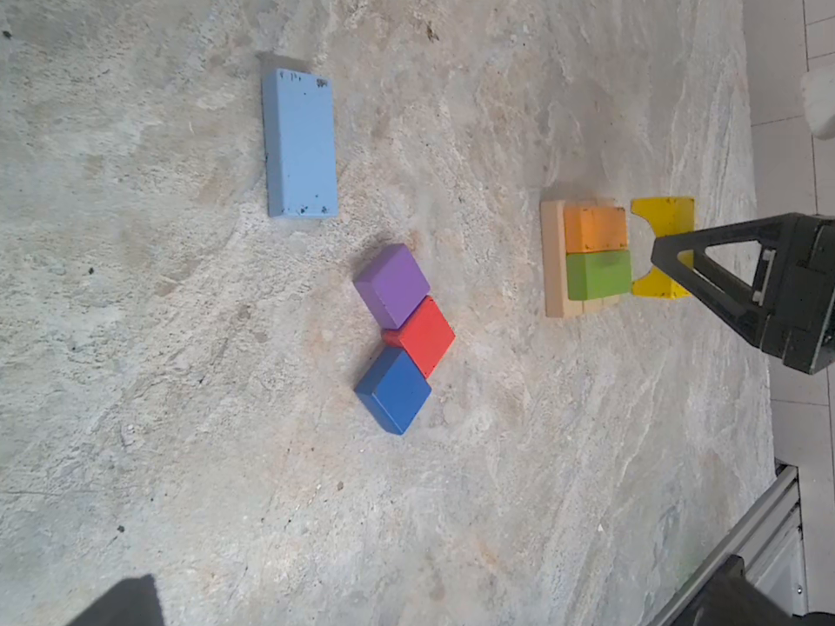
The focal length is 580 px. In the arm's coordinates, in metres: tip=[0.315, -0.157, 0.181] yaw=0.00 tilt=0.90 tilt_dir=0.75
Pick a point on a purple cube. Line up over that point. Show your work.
Purple cube: pixel (394, 288)
Spot straight below the gripper: (110, 456)
Offset right in the image ~ 0.123 m
Offset up in the image ~ 0.064 m
Image right, in the arm's axes = (cos(yaw), sin(yaw)) = (cos(0.00), sin(0.00)) = (1.000, 0.000)
Image up, in the arm's axes = (-sin(yaw), cos(yaw)) = (0.000, 1.000)
Move = offset right * image right + offset up * image up = 0.123 * (1.000, 0.000) + 0.064 * (0.000, 1.000) = (0.123, 0.064) m
New position = tip + move = (0.315, -0.157) + (0.123, 0.064) = (0.438, -0.093) m
Length of the move = sqrt(0.123**2 + 0.064**2) = 0.139 m
Lined up to begin with (within 0.02 m)? 0.139 >= 0.02, so no
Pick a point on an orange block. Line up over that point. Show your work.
Orange block: pixel (597, 226)
Spot straight below the gripper: (110, 456)
Offset right in the image ~ 0.289 m
Offset up in the image ~ 0.112 m
Image right, in the arm's axes = (cos(yaw), sin(yaw)) = (cos(0.00), sin(0.00)) = (1.000, 0.000)
Image up, in the arm's axes = (-sin(yaw), cos(yaw)) = (0.000, 1.000)
Move = offset right * image right + offset up * image up = 0.289 * (1.000, 0.000) + 0.112 * (0.000, 1.000) = (0.289, 0.112) m
New position = tip + move = (0.315, -0.157) + (0.289, 0.112) = (0.604, -0.045) m
Length of the move = sqrt(0.289**2 + 0.112**2) = 0.310 m
Lined up to begin with (within 0.02 m)? 0.310 >= 0.02, so no
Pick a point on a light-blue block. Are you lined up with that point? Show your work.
Light-blue block: pixel (301, 171)
Spot straight below the gripper: (110, 456)
Offset right in the image ~ 0.067 m
Offset up in the image ~ 0.111 m
Image right, in the arm's axes = (cos(yaw), sin(yaw)) = (cos(0.00), sin(0.00)) = (1.000, 0.000)
Image up, in the arm's axes = (-sin(yaw), cos(yaw)) = (0.000, 1.000)
Move = offset right * image right + offset up * image up = 0.067 * (1.000, 0.000) + 0.111 * (0.000, 1.000) = (0.067, 0.111) m
New position = tip + move = (0.315, -0.157) + (0.067, 0.111) = (0.382, -0.046) m
Length of the move = sqrt(0.067**2 + 0.111**2) = 0.130 m
Lined up (within 0.02 m)? 0.130 >= 0.02, so no
